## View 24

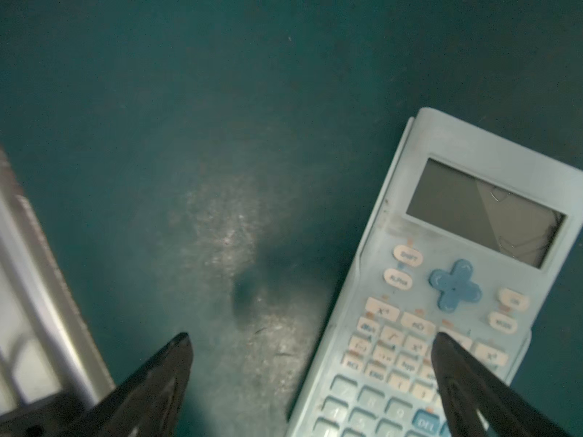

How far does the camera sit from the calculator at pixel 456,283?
9.6 cm.
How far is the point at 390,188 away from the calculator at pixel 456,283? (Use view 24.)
4.6 cm.
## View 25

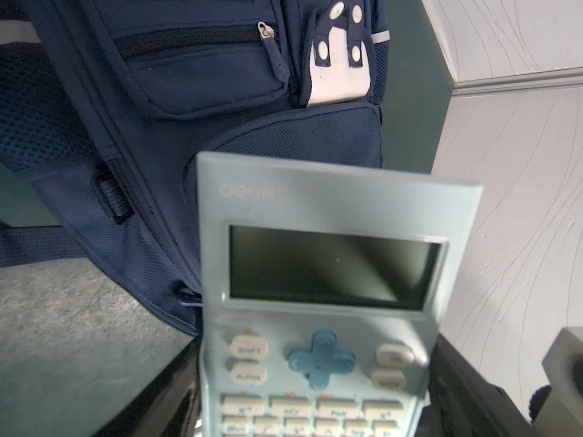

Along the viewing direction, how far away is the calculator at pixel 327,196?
6.2 cm.
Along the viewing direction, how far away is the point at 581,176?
49.4 cm.
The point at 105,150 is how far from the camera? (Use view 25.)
15.0 cm.
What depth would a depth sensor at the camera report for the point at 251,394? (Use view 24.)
12.7 cm.
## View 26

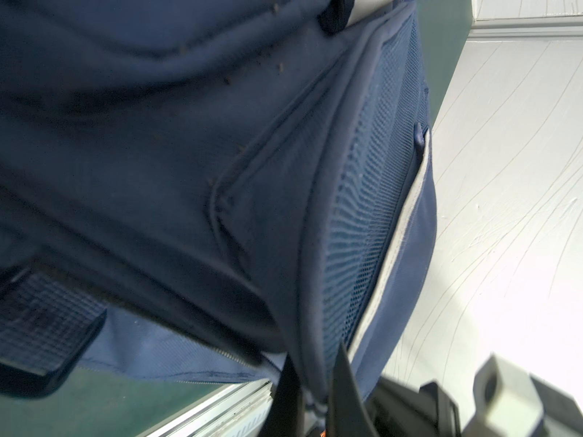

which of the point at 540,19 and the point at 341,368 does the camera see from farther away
The point at 540,19.
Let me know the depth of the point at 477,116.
57.2 cm.
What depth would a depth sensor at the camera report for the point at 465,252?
58.1 cm.
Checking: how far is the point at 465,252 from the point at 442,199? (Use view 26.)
13.6 cm.
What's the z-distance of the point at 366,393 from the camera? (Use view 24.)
10.7 cm.
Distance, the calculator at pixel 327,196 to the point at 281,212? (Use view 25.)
1.3 cm.
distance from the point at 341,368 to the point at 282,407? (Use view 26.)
2.1 cm.
